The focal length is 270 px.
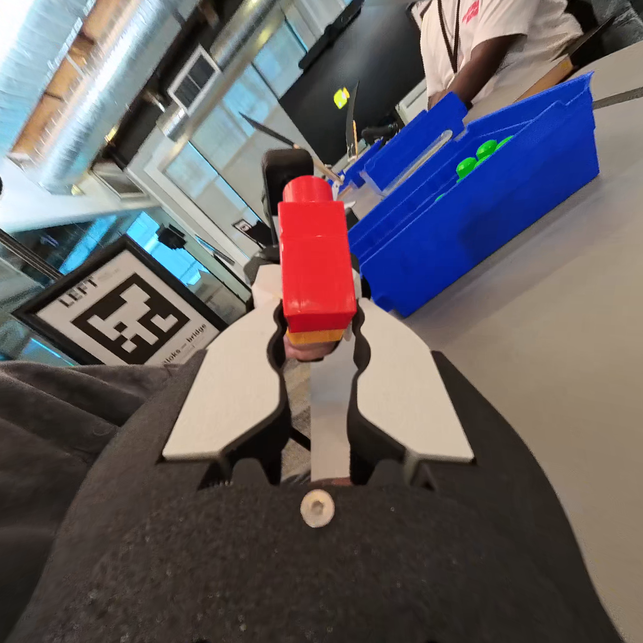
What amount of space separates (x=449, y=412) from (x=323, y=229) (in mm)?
92

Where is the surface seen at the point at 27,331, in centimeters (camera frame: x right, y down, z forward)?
(-354.5, 12.3, 325.4)

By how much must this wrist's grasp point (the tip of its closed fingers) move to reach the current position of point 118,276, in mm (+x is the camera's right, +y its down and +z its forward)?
(-428, -85, 426)

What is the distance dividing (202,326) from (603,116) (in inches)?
31.17

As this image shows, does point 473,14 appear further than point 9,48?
No

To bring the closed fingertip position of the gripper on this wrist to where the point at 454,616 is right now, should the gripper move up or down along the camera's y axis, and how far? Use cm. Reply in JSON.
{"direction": "down", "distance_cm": 5.1}

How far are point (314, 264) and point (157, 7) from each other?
11.855 ft

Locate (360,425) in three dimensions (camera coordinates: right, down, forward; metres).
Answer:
(0.010, 0.027, 0.070)

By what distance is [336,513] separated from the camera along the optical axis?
4.9 cm

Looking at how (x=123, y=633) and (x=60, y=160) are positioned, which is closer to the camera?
(x=123, y=633)

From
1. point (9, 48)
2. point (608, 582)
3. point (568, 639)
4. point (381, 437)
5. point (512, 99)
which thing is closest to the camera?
point (568, 639)

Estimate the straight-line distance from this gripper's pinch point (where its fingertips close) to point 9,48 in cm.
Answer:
314.3

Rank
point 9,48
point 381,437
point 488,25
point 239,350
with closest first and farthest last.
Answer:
point 381,437 → point 239,350 → point 488,25 → point 9,48

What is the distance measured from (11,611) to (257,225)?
2595mm

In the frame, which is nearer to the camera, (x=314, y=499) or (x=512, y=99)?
(x=314, y=499)

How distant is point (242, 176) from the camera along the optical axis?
4.583 metres

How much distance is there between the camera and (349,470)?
0.253 metres

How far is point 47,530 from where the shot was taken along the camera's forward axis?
0.242 m

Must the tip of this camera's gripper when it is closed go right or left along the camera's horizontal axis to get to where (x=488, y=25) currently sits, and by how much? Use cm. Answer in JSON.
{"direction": "right", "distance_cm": 49.8}

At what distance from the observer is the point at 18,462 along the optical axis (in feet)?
0.852

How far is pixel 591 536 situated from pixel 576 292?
0.180 metres

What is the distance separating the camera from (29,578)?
0.216 m

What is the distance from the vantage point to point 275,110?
4.090 meters

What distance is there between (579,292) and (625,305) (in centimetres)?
3.3

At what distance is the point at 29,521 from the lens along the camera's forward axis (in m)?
0.238

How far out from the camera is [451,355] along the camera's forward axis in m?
0.270

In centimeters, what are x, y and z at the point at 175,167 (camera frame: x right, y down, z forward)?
(-242.9, -255.7, 448.2)
